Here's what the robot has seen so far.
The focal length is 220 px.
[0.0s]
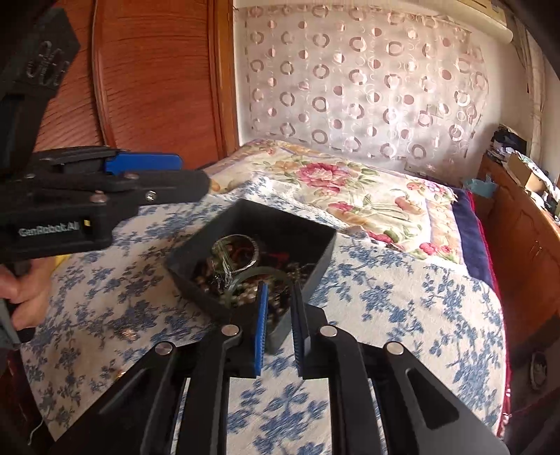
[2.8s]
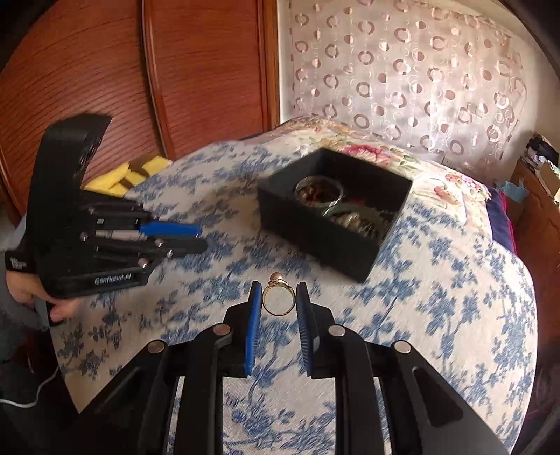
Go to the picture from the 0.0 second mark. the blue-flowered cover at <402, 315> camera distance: 7.7in
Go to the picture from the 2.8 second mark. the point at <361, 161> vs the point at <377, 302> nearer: The point at <377, 302>
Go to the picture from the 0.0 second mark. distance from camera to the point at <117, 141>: 25.2in
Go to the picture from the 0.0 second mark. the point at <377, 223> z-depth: 29.9in
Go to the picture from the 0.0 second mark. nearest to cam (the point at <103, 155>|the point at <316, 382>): The point at <103, 155>
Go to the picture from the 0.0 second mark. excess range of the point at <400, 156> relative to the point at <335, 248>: 53.8in
